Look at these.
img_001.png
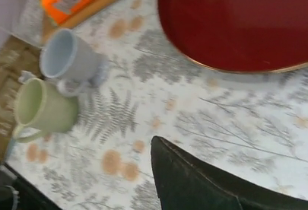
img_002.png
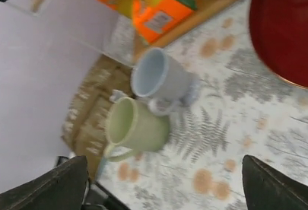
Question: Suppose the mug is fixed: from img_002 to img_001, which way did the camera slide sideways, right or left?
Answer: right

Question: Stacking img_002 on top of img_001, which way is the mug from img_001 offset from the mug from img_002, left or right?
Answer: left

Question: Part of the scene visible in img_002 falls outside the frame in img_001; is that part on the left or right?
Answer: left

